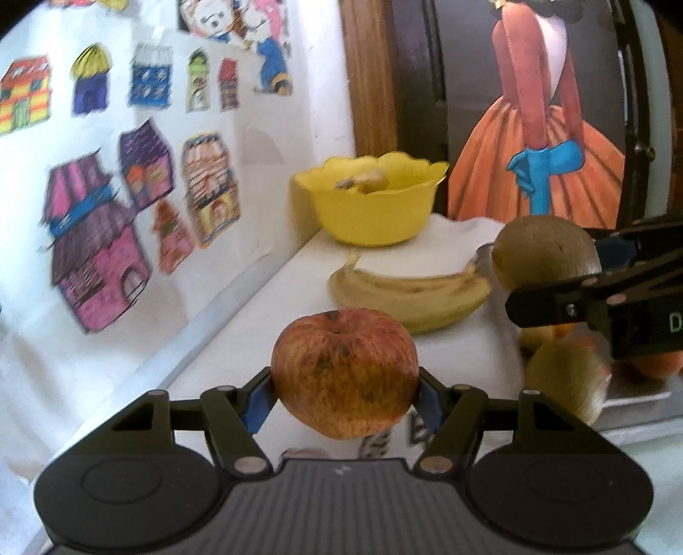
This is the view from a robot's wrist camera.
Operator: To get the reddish apple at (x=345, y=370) over to the kiwi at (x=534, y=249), would it have to go right or left in the image?
Robot: right
Operator: Does the reddish apple have a width larger than 24mm? (Y/N)
Robot: Y
Operator: From where the camera sits, is the yellow bowl at (x=389, y=216) farther or closer than the kiwi?
Robot: farther
Operator: To get to the yellow bowl at (x=389, y=216) in this view, which way must the kiwi slide, left or right?
Robot: left
Operator: Taking the yellow bowl at (x=389, y=216) as the reference, is the reddish apple farther or closer from the camera's point of view?
Robot: closer
Operator: For moving the kiwi to the reddish apple, state the direction in the image: up or down.
Robot: down
Operator: In the image, should the yellow bowl at (x=389, y=216) move up or down to reach the reddish apple?
Robot: down
